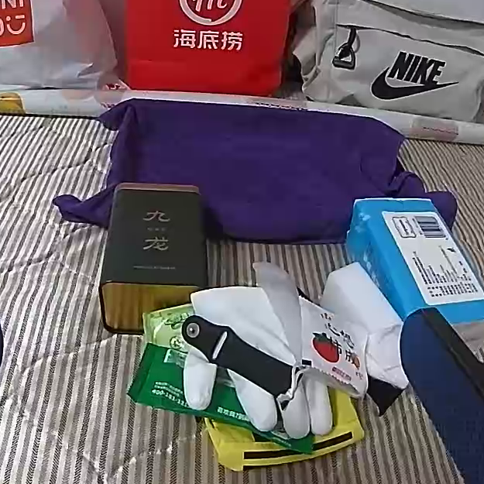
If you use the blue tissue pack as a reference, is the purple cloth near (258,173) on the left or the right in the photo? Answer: left
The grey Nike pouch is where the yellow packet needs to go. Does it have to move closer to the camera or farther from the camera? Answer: farther
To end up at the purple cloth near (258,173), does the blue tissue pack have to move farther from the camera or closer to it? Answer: farther
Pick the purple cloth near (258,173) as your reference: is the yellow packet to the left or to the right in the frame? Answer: right
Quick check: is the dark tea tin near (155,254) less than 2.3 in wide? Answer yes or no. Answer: no
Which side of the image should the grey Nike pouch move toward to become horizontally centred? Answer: left
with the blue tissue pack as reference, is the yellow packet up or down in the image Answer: down
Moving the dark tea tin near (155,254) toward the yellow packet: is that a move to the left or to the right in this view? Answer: right
